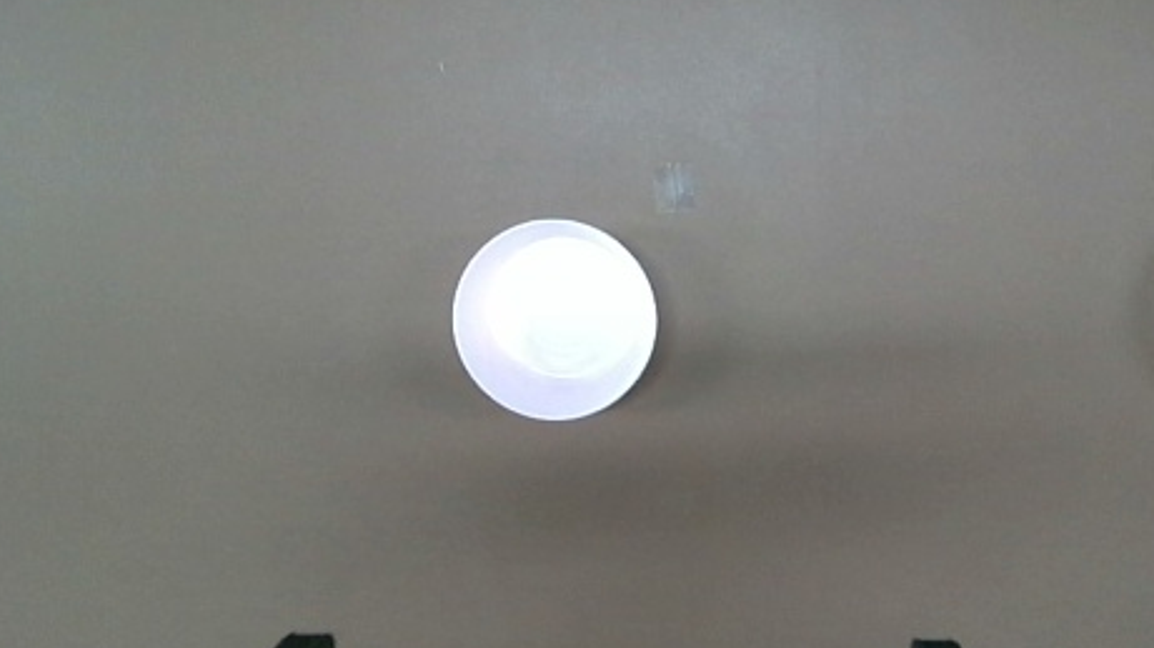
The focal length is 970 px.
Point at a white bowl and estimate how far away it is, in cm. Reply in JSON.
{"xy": [556, 316], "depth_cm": 60.6}
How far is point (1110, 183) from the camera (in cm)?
60.1
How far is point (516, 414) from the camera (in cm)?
61.6
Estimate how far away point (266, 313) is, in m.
0.610
